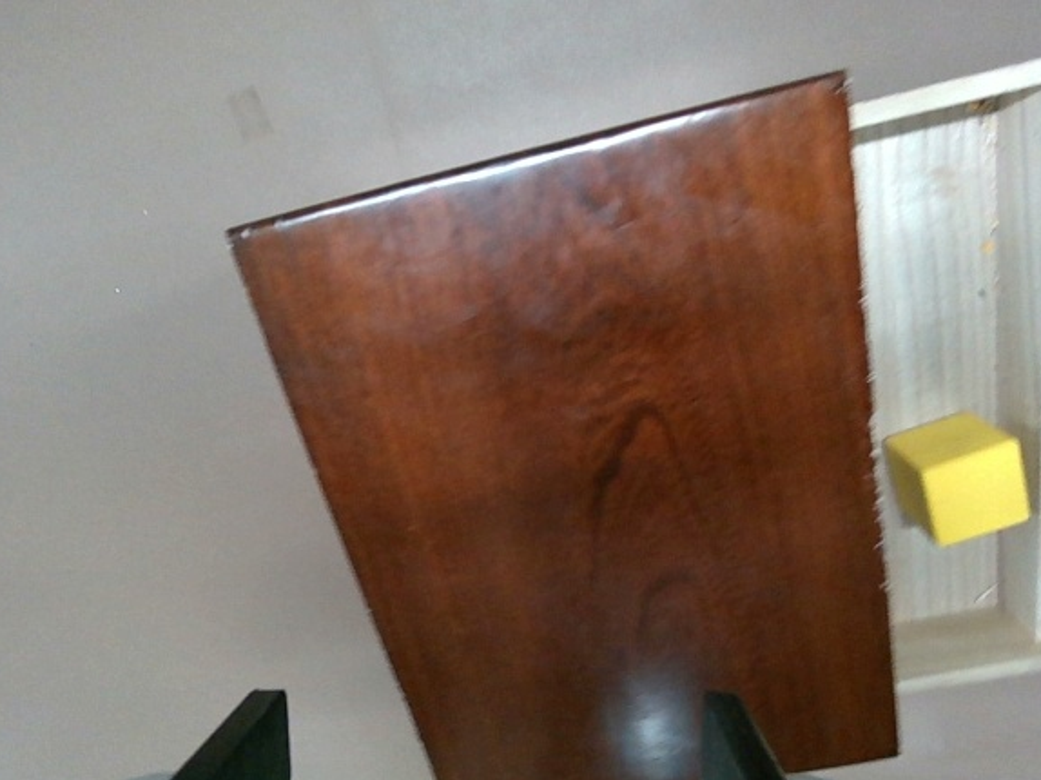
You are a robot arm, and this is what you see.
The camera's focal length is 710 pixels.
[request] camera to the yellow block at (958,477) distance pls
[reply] About 35.7cm
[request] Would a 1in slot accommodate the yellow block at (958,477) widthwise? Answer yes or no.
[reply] No
